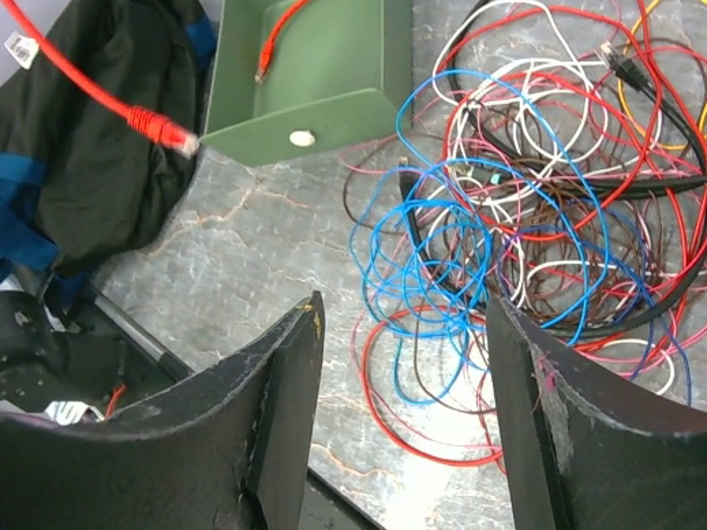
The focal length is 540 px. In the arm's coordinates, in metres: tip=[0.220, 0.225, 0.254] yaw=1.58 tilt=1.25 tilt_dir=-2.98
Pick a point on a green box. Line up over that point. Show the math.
Green box: pixel (337, 84)
Going straight down, the gripper lands at: (563, 379)
Error right in the image ≈ -0.180 m
Error up in the image ≈ 0.283 m
Image right, in the arm's axes = (cos(yaw), sin(yaw)) = (cos(1.58), sin(1.58)) = (-0.009, 1.000)
Image up, in the arm's axes = (-sin(yaw), cos(yaw)) = (-1.000, -0.009)
Move = error right × image right + error up × image up = -0.180 × (-0.009, 1.000) + 0.283 × (-1.000, -0.009) = (-0.281, -0.183) m
Target = tip + move = (0.220, 0.225) + (-0.281, -0.183) = (-0.061, 0.042) m
Length of the move = √((-0.281)² + (-0.183)²) = 0.335 m
Already lined up (within 0.02 m)? 0.335 ≥ 0.02, so no
